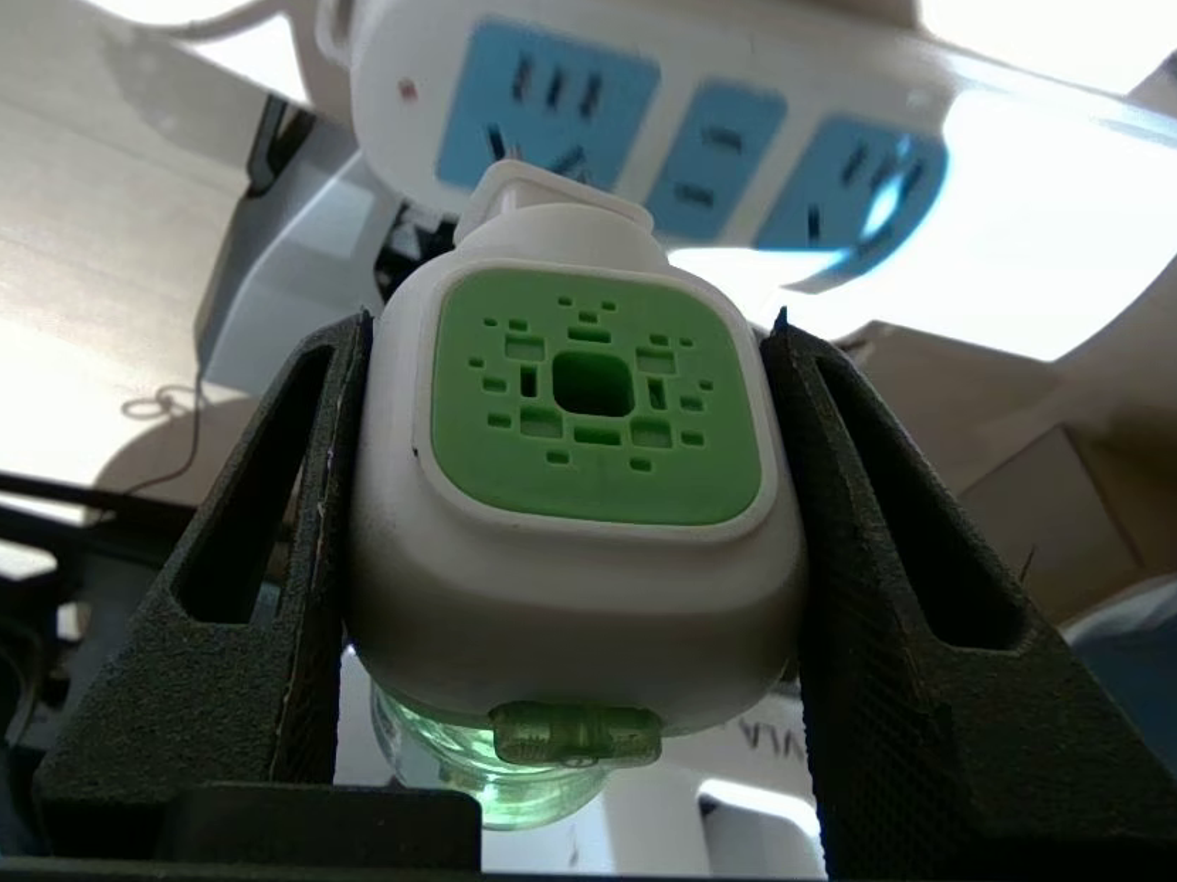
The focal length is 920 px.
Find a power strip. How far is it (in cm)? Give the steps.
Pixel: (923, 182)
Opposite edges: (318, 22), (1157, 274)
Size in the image = sqrt((1157 - 318)^2 + (274 - 22)^2) = 876 px
Physical size ≈ 20.1 cm
Depth = focal length * physical size / size in the image = 920 * 20.1 / 876 = 21.1 cm
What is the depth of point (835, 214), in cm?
19.7
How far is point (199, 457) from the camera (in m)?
1.44
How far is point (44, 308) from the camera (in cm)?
126.3
